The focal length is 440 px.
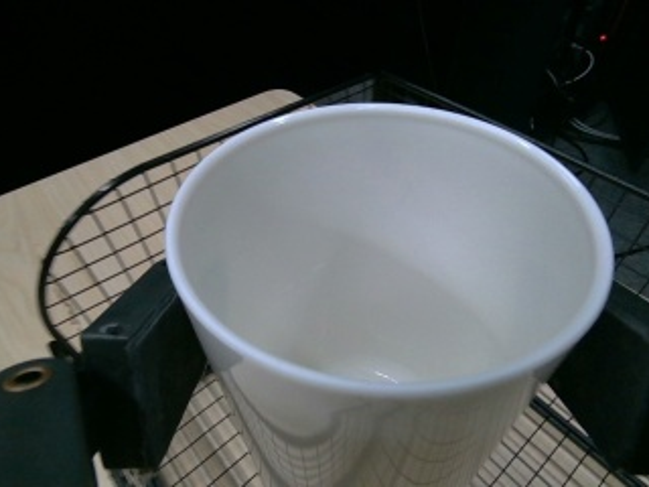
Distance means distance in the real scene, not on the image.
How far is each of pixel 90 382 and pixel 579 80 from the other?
6.392 feet

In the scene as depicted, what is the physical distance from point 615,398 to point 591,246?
25 mm

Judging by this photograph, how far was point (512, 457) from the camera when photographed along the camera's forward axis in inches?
10.07

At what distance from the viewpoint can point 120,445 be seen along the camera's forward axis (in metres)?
0.066

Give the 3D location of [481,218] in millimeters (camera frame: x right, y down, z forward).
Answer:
(32, -5, 89)

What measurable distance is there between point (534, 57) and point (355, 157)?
5.033 ft

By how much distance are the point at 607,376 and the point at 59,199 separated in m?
0.474

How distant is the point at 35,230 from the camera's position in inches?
15.63

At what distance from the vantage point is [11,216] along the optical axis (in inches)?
16.15

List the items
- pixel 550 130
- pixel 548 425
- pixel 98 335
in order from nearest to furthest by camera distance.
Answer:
pixel 98 335 < pixel 548 425 < pixel 550 130

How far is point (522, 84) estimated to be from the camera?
142.2cm

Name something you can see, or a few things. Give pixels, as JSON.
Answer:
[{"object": "cup", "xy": [382, 295]}]

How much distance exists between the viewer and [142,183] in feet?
1.461

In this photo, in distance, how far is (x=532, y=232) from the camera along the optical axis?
7.9cm

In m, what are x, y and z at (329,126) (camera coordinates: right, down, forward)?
(0.001, -0.022, 0.084)

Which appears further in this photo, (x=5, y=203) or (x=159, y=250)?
(x=5, y=203)

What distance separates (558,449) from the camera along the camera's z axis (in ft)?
0.848

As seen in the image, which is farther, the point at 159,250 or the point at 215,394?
the point at 159,250
